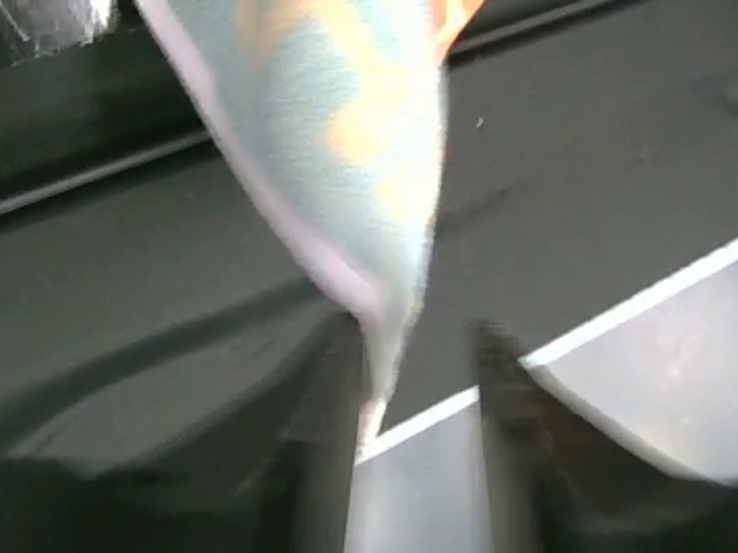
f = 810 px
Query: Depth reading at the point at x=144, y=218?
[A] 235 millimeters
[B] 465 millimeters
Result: A
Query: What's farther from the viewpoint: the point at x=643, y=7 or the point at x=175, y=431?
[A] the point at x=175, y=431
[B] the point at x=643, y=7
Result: B
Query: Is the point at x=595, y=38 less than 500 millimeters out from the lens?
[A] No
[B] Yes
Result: B
